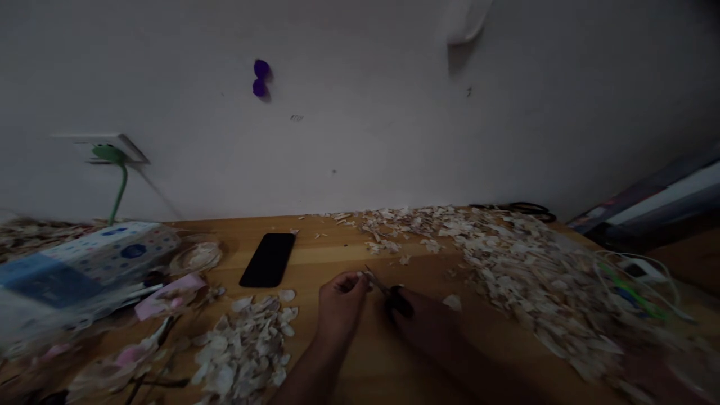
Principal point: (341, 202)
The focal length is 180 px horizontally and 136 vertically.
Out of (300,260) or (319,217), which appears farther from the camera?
(319,217)

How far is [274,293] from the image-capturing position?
1.146 ft

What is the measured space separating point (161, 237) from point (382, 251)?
1.615ft

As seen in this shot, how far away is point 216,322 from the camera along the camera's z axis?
1.017ft

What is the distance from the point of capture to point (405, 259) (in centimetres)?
41.2

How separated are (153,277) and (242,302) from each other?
7.96 inches

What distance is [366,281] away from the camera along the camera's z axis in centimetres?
29.4

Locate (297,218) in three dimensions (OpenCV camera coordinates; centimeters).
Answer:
(-13.1, 6.5, 53.5)

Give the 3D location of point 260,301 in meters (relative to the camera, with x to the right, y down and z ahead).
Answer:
(-0.153, 0.249, 0.338)

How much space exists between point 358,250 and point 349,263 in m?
0.04

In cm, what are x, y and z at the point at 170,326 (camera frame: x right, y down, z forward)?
(-29.7, 28.7, 31.1)

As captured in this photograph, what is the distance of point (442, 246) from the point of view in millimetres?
443

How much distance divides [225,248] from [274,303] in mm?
219

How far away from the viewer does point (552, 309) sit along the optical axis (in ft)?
1.04

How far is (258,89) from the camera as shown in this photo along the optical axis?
28.7 cm

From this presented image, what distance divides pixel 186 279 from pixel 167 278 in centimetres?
7.7

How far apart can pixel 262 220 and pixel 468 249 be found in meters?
0.56

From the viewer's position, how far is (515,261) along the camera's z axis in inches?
15.91

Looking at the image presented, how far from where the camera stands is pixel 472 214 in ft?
1.77
